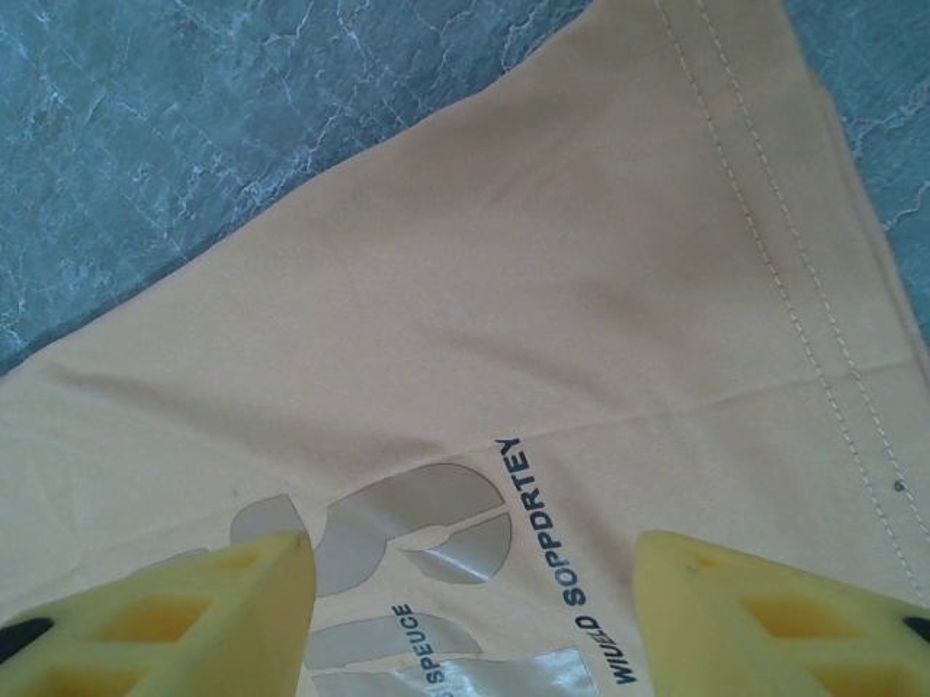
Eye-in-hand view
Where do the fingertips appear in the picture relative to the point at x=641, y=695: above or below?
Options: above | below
above

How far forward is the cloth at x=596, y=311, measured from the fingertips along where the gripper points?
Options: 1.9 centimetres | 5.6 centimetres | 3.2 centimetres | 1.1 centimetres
5.6 centimetres

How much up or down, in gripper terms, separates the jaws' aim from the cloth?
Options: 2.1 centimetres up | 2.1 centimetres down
2.1 centimetres up

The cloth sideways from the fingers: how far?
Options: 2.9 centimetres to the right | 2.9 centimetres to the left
2.9 centimetres to the right

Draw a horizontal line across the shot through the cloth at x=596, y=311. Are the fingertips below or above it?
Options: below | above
below

